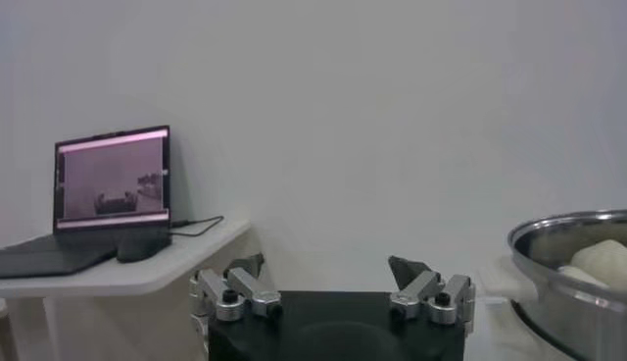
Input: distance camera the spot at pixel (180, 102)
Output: Around 805 mm.
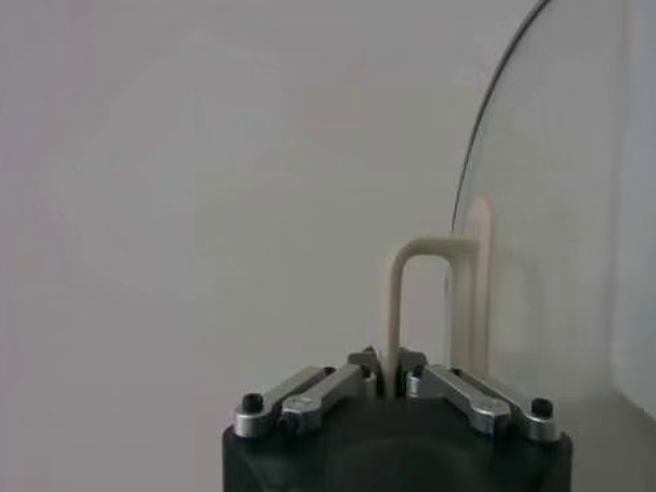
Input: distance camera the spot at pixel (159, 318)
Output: Around 684 mm.
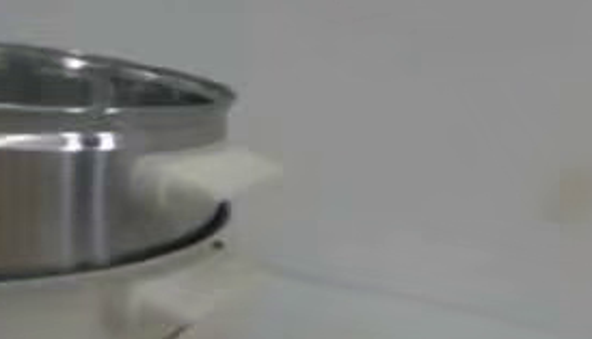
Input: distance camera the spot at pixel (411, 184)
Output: Around 702 mm.
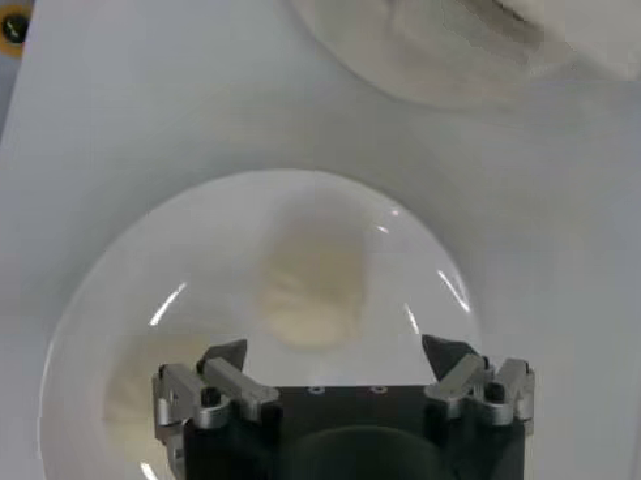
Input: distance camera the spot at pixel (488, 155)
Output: Around 378 mm.
